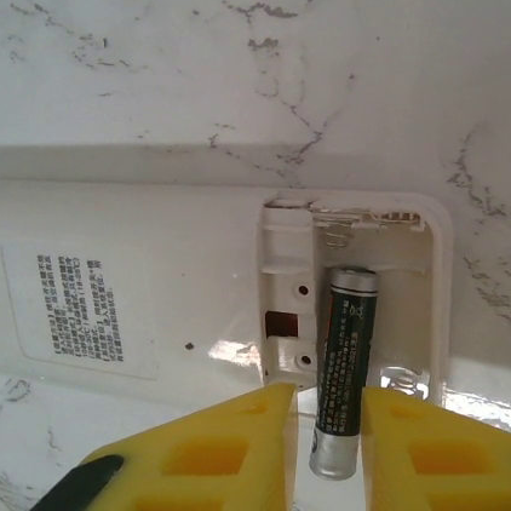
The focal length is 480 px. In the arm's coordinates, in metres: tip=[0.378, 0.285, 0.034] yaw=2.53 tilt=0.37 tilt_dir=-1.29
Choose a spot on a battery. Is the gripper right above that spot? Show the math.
Battery: at (343, 348)
Spot straight below the gripper: (336, 395)
Gap right in the image ≈ 0.001 m
Gap up in the image ≈ 0.011 m
Image right, in the arm's axes = (cos(yaw), sin(yaw)) = (cos(2.53), sin(2.53)) = (-0.819, 0.574)
Image up, in the arm's axes = (-sin(yaw), cos(yaw)) = (-0.574, -0.819)
Move = gap right * image right + gap up * image up = 0.001 * (-0.819, 0.574) + 0.011 * (-0.574, -0.819) = (-0.007, -0.008) m
Goal = tip + move = (0.378, 0.285) + (-0.007, -0.008) = (0.371, 0.277) m
Length of the move = sqrt((-0.007)^2 + (-0.008)^2) = 0.011 m
Lined up (within 0.02 m)? 0.011 < 0.02, so yes
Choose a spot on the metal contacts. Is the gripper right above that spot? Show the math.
Metal contacts: at (357, 218)
Spot straight below the gripper: (336, 395)
Gap right in the image ≈ 0.004 m
Gap up in the image ≈ 0.037 m
Image right, in the arm's axes = (cos(yaw), sin(yaw)) = (cos(2.53), sin(2.53)) = (-0.819, 0.574)
Image up, in the arm's axes = (-sin(yaw), cos(yaw)) = (-0.574, -0.819)
Move = gap right * image right + gap up * image up = 0.004 * (-0.819, 0.574) + 0.037 * (-0.574, -0.819) = (-0.025, -0.028) m
Goal = tip + move = (0.378, 0.285) + (-0.025, -0.028) = (0.353, 0.257) m
Length of the move = sqrt((-0.025)^2 + (-0.028)^2) = 0.038 m
Lined up (within 0.02 m)? 0.038 >= 0.02, so no
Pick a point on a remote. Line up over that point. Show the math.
Remote: at (121, 293)
Spot straight below the gripper: (336, 395)
Gap right in the image ≈ -0.049 m
Gap up in the image ≈ 0.018 m
Image right, in the arm's axes = (cos(yaw), sin(yaw)) = (cos(2.53), sin(2.53)) = (-0.819, 0.574)
Image up, in the arm's axes = (-sin(yaw), cos(yaw)) = (-0.574, -0.819)
Move = gap right * image right + gap up * image up = -0.049 * (-0.819, 0.574) + 0.018 * (-0.574, -0.819) = (0.030, -0.043) m
Goal = tip + move = (0.378, 0.285) + (0.030, -0.043) = (0.408, 0.242) m
Length of the move = sqrt(0.030^2 + (-0.043)^2) = 0.052 m
Lined up already (within 0.02 m)? 0.052 >= 0.02, so no
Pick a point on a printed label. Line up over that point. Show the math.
Printed label: at (79, 305)
Spot straight below the gripper: (336, 395)
Gap right in the image ≈ -0.062 m
Gap up in the image ≈ 0.014 m
Image right, in the arm's axes = (cos(yaw), sin(yaw)) = (cos(2.53), sin(2.53)) = (-0.819, 0.574)
Image up, in the arm's axes = (-sin(yaw), cos(yaw)) = (-0.574, -0.819)
Move = gap right * image right + gap up * image up = -0.062 * (-0.819, 0.574) + 0.014 * (-0.574, -0.819) = (0.043, -0.047) m
Goal = tip + move = (0.378, 0.285) + (0.043, -0.047) = (0.421, 0.238) m
Length of the move = sqrt(0.043^2 + (-0.047)^2) = 0.064 m
Lined up already (within 0.02 m)? 0.064 >= 0.02, so no
